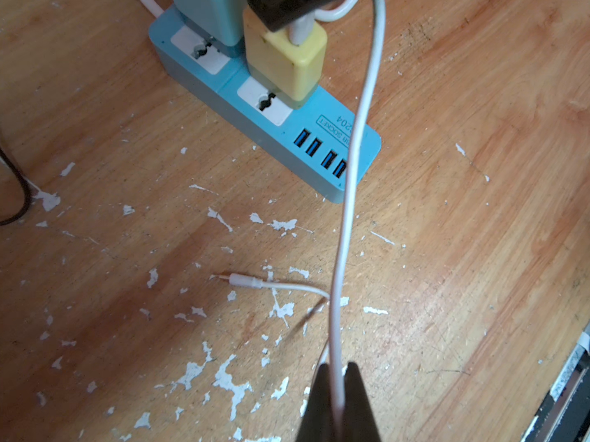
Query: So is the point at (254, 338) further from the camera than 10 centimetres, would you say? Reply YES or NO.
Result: YES
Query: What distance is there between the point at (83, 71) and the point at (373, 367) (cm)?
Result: The actual distance between the point at (83, 71) and the point at (373, 367) is close to 27.7 centimetres.
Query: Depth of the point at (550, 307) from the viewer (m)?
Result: The point at (550, 307) has a depth from the camera of 0.207 metres.
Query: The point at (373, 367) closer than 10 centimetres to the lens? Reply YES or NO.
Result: NO
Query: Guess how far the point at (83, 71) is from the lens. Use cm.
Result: Seen from the camera, the point at (83, 71) lies at a depth of 21.1 centimetres.
